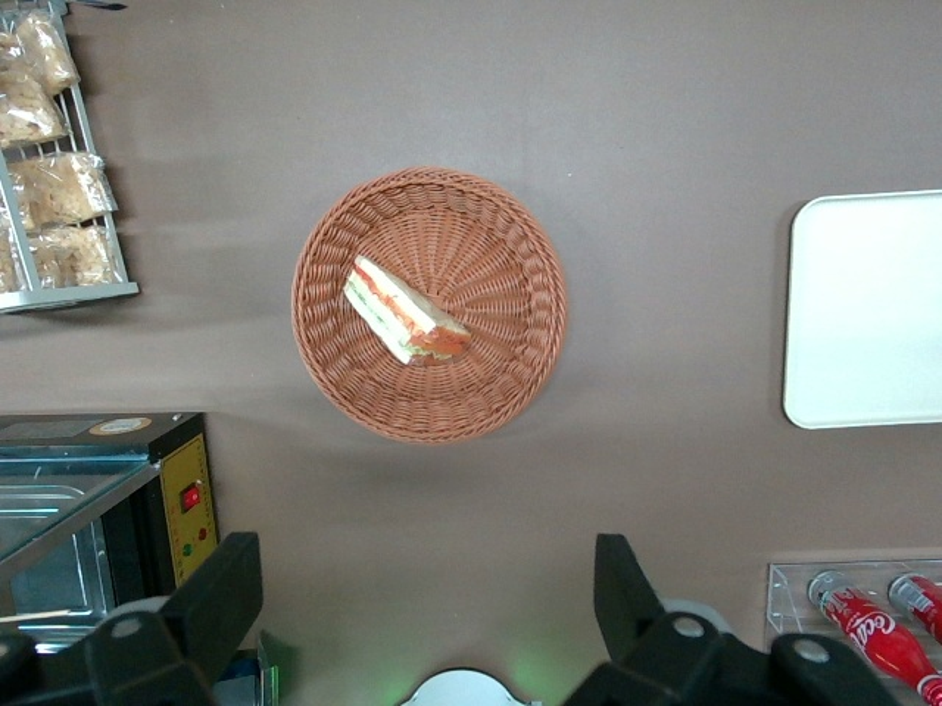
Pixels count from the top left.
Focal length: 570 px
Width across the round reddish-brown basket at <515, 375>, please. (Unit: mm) Around 292 mm, I'd say.
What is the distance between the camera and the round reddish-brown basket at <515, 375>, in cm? Roughly 64.4 cm.
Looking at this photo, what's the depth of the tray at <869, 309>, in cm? The camera is 64.7 cm from the tray at <869, 309>.
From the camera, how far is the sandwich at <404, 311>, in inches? Somewhere near 21.8 in.
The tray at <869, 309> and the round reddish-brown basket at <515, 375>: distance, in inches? About 16.2 in apart.
